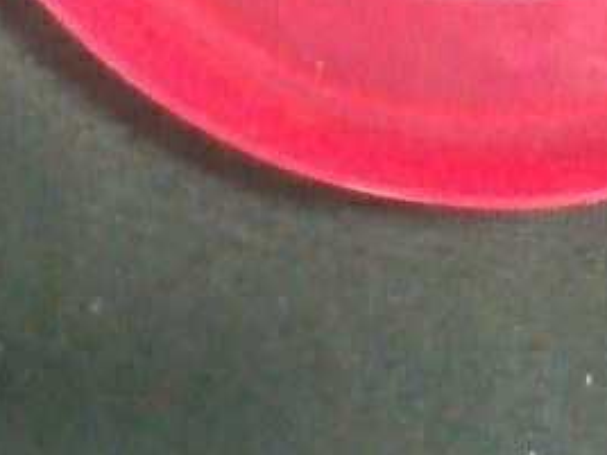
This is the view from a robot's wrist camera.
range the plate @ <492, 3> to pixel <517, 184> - 3.3 centimetres
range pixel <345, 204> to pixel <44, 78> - 5.4 centimetres
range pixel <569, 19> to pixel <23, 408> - 11.1 centimetres
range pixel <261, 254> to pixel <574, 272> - 5.2 centimetres
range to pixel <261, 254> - 23.2 centimetres
